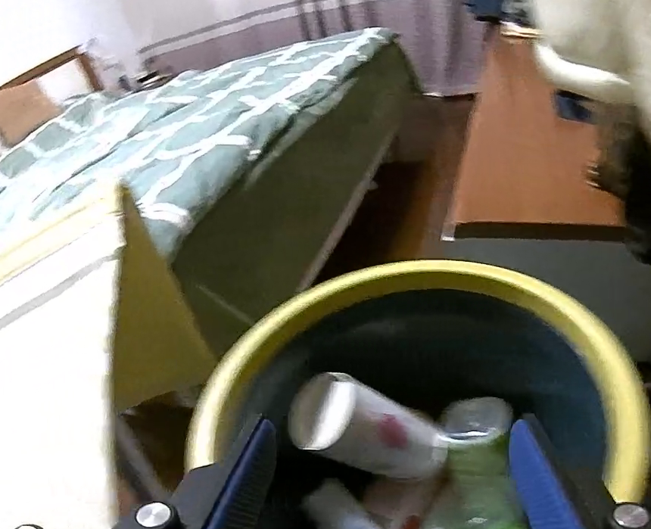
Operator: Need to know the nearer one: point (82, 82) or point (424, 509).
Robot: Point (424, 509) is nearer.
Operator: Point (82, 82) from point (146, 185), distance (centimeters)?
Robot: Close to 242 centimetres.
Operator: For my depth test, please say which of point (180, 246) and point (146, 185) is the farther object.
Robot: It would be point (146, 185).
